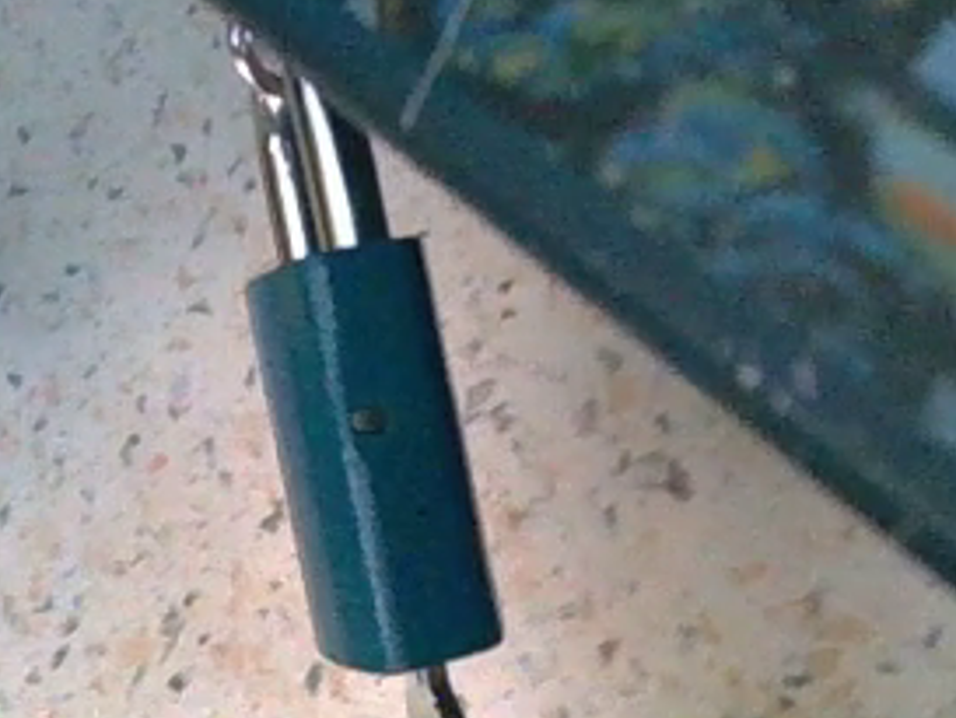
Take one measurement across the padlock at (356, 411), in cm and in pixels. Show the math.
Real size ≈ 1.1 cm
Edge pixels: (273, 429), (452, 392)
Apparent size = √((452 − 273)² + (429 − 392)²) = 183 px
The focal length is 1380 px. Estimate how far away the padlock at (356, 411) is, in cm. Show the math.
Depth = focal length × real size / apparent size = 1380 × 1.1 / 183 = 8.3 cm
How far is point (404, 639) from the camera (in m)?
0.076
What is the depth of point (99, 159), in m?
0.172
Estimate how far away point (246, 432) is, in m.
0.147
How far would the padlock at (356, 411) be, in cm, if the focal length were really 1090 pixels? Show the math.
Depth = focal length × real size / apparent size = 1090 × 1.1 / 183 = 6.6 cm
